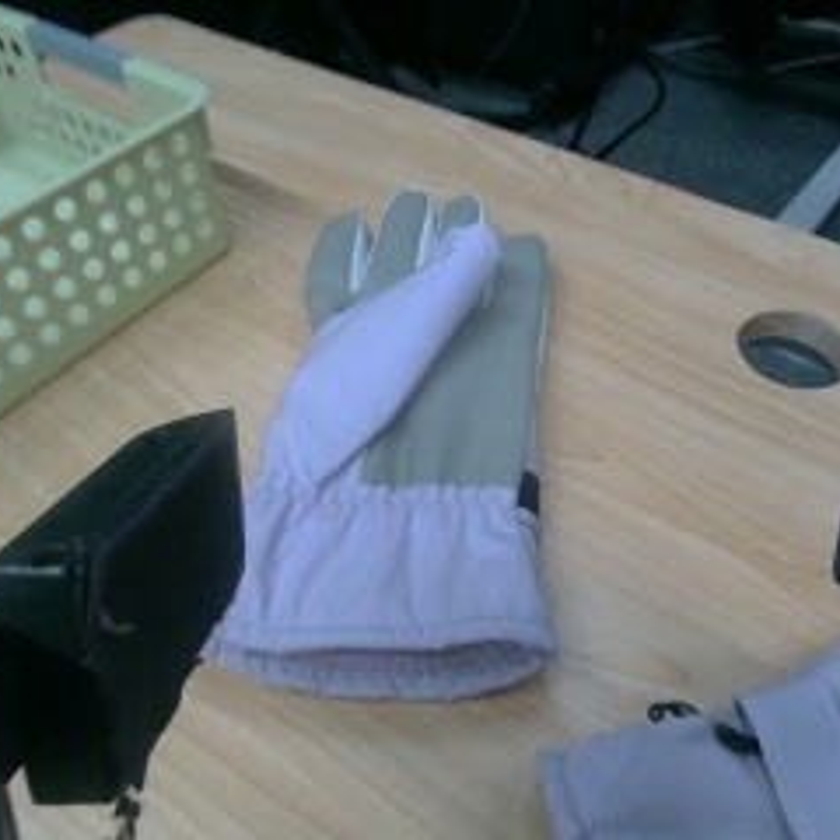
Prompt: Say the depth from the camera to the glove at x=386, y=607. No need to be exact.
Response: 23cm.

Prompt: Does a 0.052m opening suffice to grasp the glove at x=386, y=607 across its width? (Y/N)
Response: N

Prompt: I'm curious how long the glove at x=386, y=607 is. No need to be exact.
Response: It's about 18cm long.

